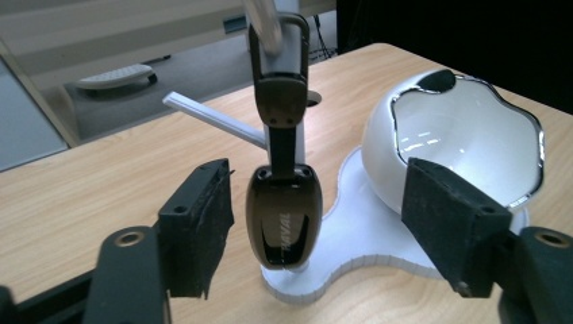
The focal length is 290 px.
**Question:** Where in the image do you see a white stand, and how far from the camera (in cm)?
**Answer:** column 358, row 223, 25 centimeters

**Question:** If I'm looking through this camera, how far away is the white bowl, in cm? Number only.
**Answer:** 27

